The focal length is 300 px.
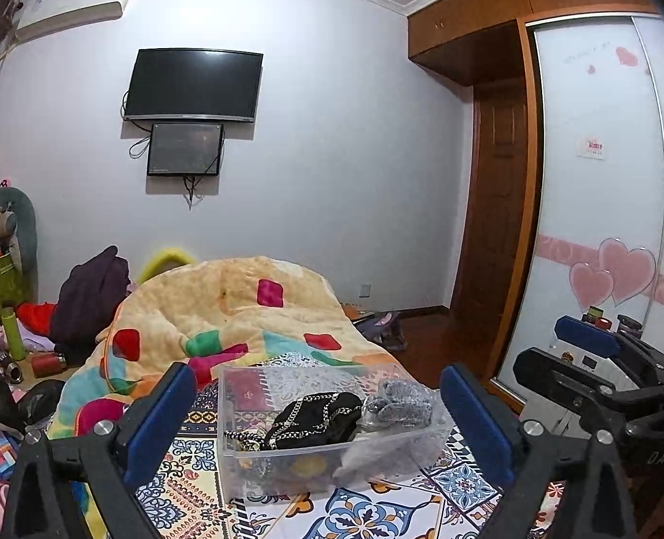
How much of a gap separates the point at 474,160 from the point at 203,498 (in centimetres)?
255.2

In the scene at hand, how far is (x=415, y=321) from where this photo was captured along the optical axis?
2.308 m

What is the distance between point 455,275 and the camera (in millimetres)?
2356

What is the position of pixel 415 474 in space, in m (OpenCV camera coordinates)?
(0.100, 0.236, 0.273)

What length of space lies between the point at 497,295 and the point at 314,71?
1.961 m

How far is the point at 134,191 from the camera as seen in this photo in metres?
1.290

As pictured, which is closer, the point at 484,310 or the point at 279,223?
the point at 279,223

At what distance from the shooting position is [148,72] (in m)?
1.075

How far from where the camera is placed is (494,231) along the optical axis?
1.956 meters

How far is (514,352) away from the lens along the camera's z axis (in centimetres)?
123.4

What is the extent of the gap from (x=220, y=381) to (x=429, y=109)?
228.9 centimetres

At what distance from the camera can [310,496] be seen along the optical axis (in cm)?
23.2

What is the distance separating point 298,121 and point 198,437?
167.8 centimetres

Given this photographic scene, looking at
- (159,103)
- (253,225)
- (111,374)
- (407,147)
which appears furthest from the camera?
(407,147)

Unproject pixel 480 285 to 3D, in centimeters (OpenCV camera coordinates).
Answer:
(115.4, 11.2, 209.8)

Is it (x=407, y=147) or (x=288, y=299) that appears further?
(x=407, y=147)

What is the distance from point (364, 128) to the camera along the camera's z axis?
176.4cm

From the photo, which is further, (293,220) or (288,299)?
(293,220)

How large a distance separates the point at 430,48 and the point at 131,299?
220.3cm

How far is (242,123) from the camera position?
57.08 inches

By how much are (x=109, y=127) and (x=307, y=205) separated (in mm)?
1276

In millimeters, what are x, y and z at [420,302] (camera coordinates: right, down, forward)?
(731, 272, 2370)

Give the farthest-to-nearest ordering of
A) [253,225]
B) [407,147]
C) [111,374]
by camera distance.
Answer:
1. [407,147]
2. [253,225]
3. [111,374]
